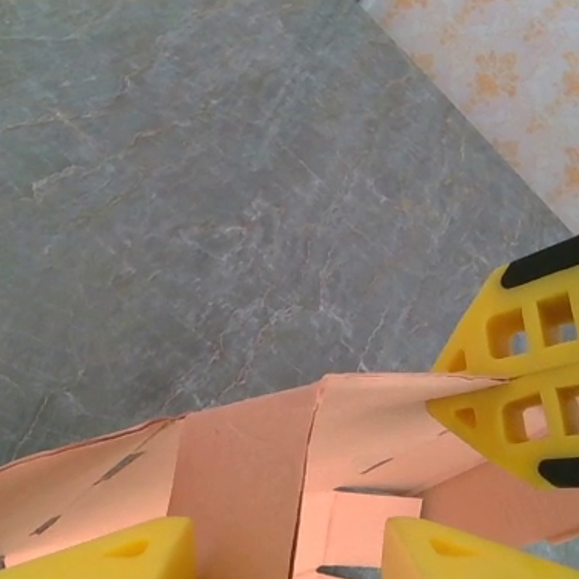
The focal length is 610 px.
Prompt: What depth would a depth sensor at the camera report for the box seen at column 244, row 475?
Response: 9.5 cm.

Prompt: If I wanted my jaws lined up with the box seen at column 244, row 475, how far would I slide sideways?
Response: 0.7 cm to the left.

